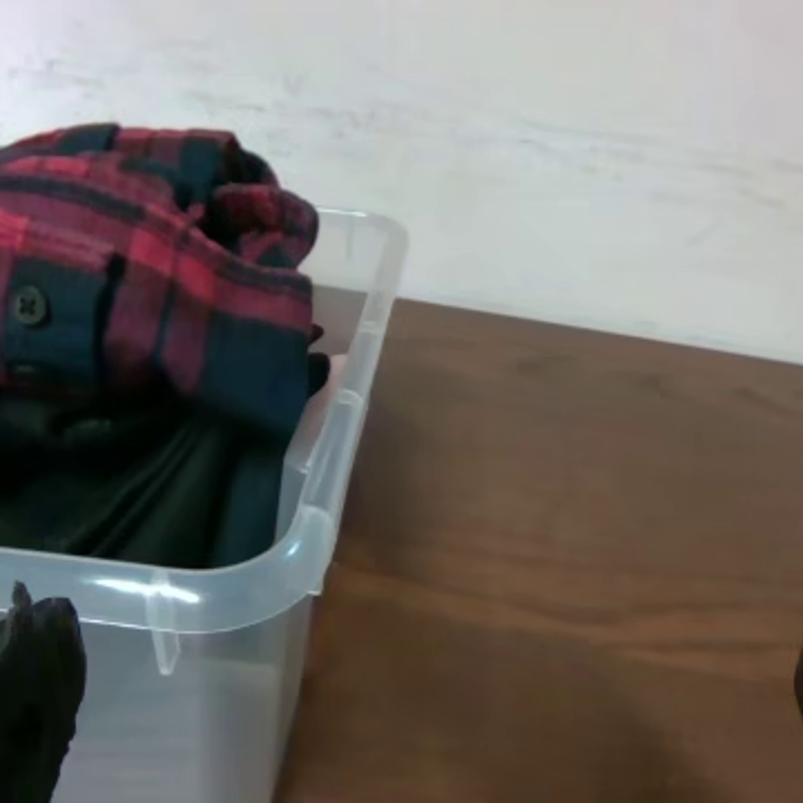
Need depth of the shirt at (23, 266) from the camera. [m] 0.195
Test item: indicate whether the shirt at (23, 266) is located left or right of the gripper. left
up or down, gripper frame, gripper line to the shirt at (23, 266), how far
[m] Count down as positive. -0.023
